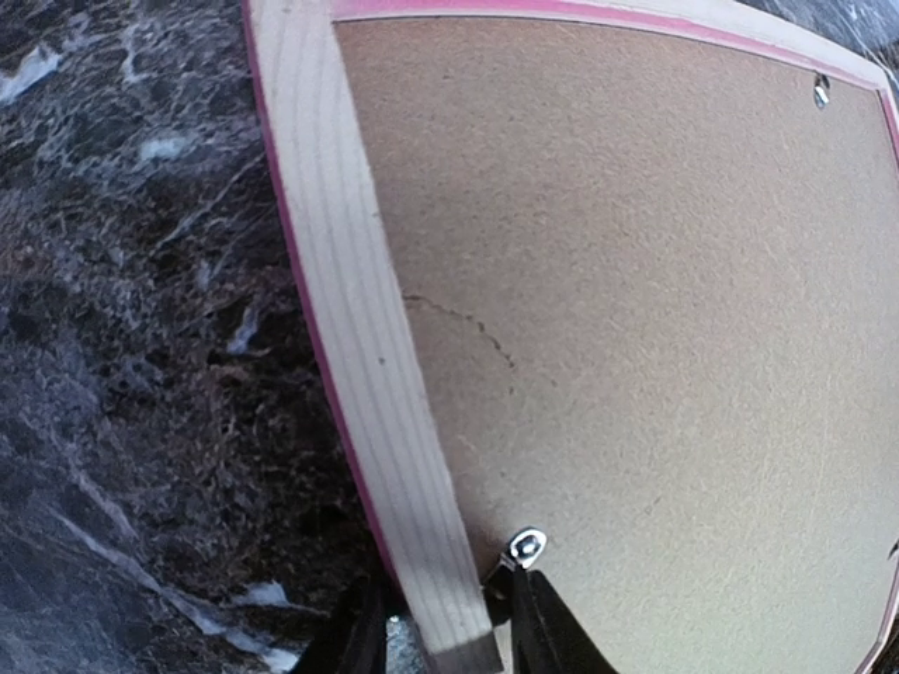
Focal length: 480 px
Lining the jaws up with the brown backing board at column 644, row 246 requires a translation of 0.047 metres to the right and 0.064 metres up.
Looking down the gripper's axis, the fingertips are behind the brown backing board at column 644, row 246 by 0.045 metres.
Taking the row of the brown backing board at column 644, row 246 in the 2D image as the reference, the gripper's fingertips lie below it.
